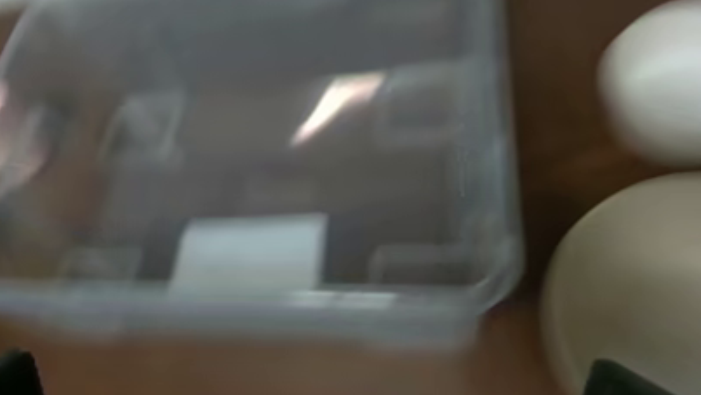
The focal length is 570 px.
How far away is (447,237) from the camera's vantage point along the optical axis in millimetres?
414

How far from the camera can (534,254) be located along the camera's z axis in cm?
39.5

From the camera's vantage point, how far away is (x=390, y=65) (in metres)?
0.486

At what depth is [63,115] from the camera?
0.474 m

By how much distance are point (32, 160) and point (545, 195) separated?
400 mm

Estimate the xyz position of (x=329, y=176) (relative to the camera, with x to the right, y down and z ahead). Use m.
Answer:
(-0.018, -0.017, 0.459)

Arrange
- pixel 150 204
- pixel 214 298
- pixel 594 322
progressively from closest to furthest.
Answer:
pixel 214 298, pixel 594 322, pixel 150 204

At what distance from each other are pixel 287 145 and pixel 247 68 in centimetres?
8.0

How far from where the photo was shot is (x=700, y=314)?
355 mm

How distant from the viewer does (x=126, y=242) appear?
0.472 m

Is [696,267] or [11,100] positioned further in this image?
[11,100]

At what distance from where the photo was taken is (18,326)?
1.512 ft

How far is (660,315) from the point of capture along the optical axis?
35.9 cm

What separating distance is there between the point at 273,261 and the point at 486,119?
0.200 meters

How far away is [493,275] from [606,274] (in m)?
0.158

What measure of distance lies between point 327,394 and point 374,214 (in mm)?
135

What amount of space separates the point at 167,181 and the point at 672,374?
1.310ft

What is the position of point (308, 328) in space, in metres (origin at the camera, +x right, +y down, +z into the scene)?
(-0.031, 0.093, 0.403)

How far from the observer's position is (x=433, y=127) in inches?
18.11

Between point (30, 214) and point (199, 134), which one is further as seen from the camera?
point (199, 134)

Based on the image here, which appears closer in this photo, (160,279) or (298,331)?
(298,331)

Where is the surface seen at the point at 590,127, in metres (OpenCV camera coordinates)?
(0.177, -0.052, 0.433)

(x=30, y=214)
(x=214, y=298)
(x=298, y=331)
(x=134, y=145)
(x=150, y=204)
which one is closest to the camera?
(x=214, y=298)
